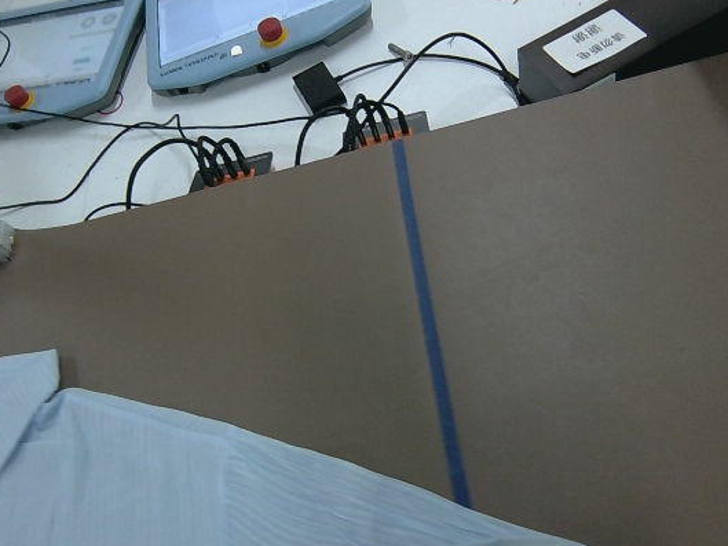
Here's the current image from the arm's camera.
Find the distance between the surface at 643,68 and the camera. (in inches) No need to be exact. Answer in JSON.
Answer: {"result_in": 23}
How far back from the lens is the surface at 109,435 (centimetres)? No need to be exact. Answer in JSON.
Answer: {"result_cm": 48}
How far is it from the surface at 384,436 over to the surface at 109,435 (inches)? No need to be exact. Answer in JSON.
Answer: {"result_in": 8}
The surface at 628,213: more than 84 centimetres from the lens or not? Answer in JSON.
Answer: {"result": false}
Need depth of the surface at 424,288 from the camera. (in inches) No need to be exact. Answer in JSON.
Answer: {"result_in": 19}
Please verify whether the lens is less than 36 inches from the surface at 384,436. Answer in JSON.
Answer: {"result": true}
